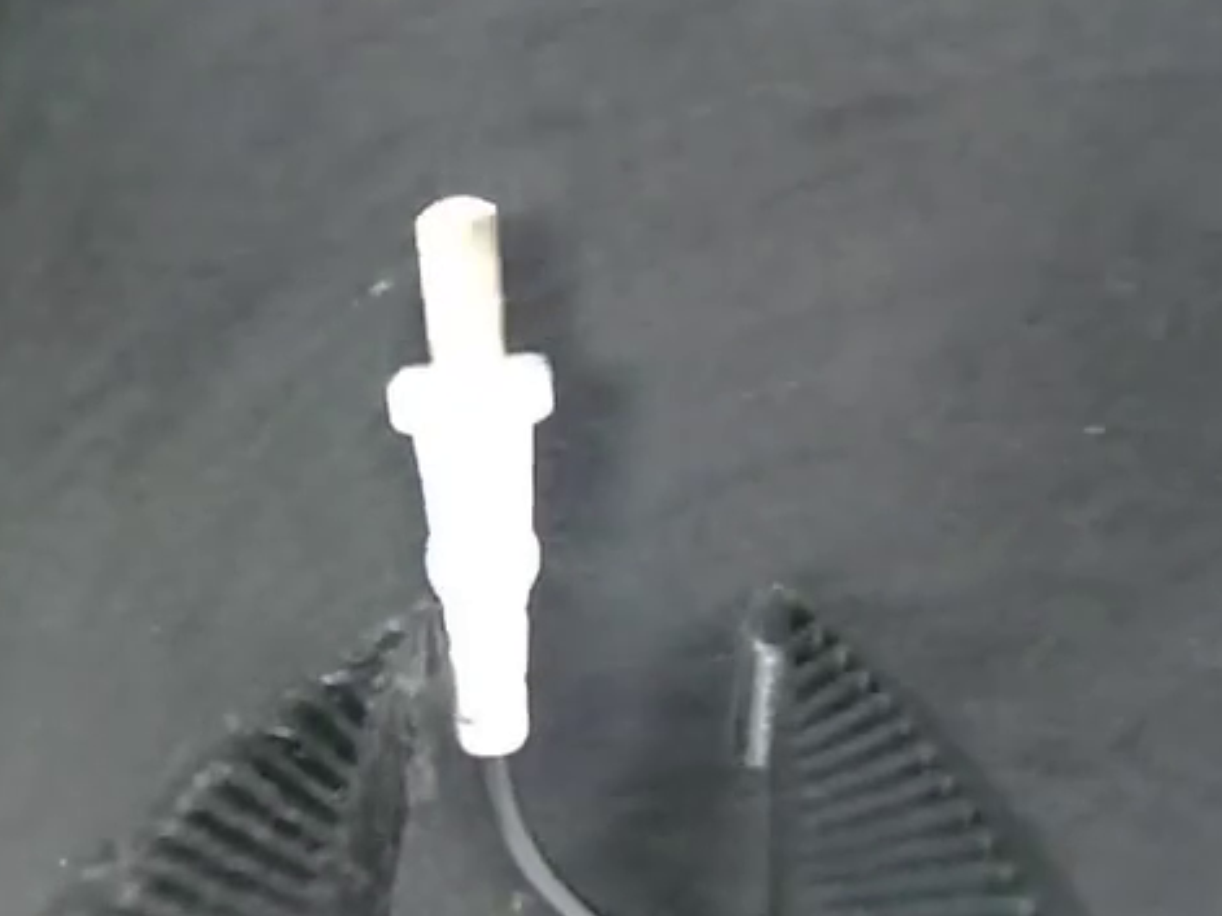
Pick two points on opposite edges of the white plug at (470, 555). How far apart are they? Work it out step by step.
Real size ≈ 6.2 cm
Opposite edges: (470, 198), (470, 753)
Size in the image = 753 − 198 = 555 px
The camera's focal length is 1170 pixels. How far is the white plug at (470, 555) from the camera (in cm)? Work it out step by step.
Distance = focal length × real size ÷ size in the image = 1170 × 6.2 ÷ 555 = 13.1 cm
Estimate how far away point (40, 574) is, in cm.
13.1
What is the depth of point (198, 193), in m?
0.118
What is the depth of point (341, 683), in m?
0.112
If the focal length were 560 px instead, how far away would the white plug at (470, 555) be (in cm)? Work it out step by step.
Distance = focal length × real size ÷ size in the image = 560 × 6.2 ÷ 555 = 6.3 cm
